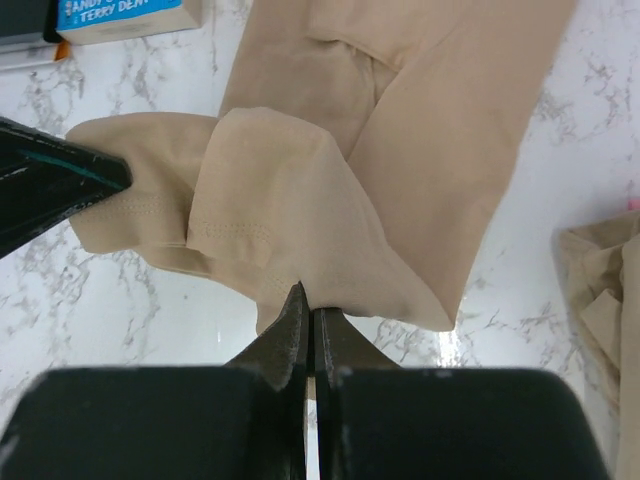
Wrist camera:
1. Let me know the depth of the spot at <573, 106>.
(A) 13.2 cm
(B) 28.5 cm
B
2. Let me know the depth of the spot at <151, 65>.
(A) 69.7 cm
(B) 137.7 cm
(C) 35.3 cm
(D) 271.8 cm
C
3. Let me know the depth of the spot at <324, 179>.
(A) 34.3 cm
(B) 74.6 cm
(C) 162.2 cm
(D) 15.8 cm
D
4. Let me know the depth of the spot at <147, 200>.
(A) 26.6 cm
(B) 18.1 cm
B
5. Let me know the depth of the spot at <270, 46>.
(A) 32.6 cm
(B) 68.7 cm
A
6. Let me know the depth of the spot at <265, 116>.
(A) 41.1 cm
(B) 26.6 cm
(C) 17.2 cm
C
